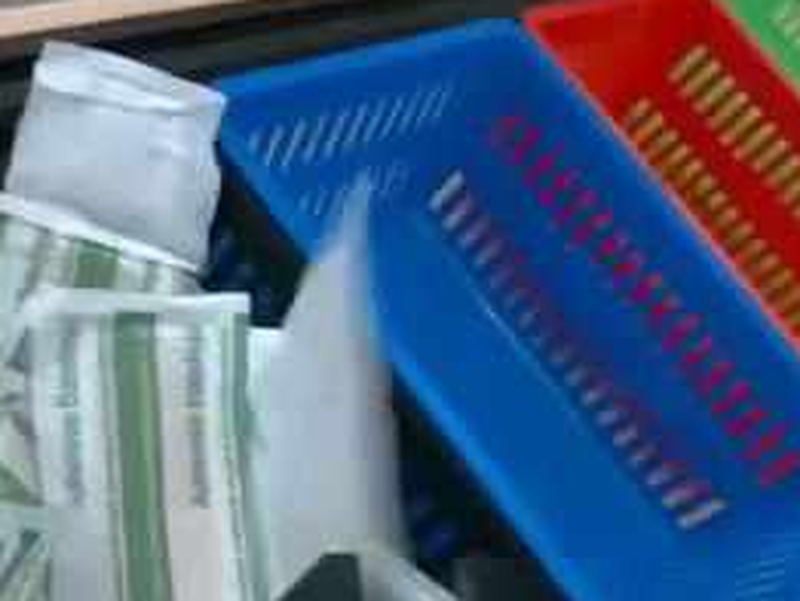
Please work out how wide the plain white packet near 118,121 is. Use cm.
3.7 cm.
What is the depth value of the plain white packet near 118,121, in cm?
16.6 cm.
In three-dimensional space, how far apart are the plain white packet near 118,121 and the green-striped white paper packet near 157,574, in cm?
7.6 cm.
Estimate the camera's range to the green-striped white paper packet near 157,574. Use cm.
14.5 cm.
